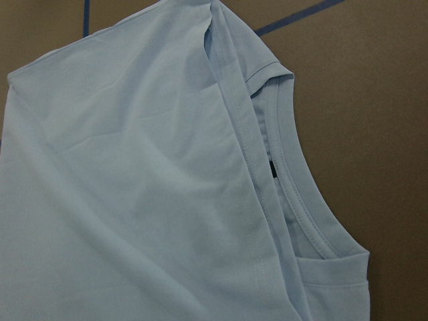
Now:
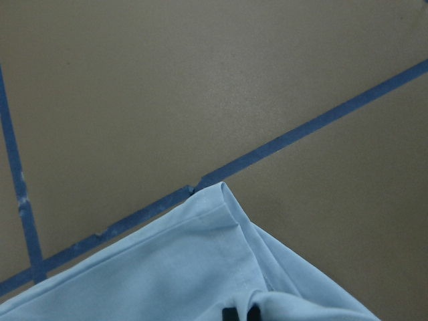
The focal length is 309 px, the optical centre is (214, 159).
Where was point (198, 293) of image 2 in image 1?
[152, 124]
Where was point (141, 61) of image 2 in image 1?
out of view
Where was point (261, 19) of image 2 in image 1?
out of view
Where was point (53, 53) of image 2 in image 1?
out of view
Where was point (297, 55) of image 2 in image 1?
out of view
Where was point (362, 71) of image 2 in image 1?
out of view
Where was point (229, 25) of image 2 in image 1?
out of view
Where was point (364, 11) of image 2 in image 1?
out of view
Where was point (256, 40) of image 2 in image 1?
out of view
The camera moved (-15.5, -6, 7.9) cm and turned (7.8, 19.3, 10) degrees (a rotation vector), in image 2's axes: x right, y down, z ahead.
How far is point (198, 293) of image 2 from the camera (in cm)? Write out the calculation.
Match in image 1: (152, 124)
Lens distortion: small
Corrected for the turn = (152, 124) rotated by (-7.8, -19.3, -10) degrees = (30, 187)
Parallax in x = 30 - 198 = -168 px
Pixels from centre = 30 - 214 = -184 px
Depth = (focal length * move right - pixels from centre * move ahead) / parallax = (309 * (-15.5) - (-184) * 7.9) / (-168) = (-4789.5 - (-1453.6)) / (-168) = -3335.9 / (-168) = 19.9 cm
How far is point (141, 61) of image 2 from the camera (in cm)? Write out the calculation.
Match in image 1: out of view, so can't triangulate
Depth by eye: about 30.1 cm
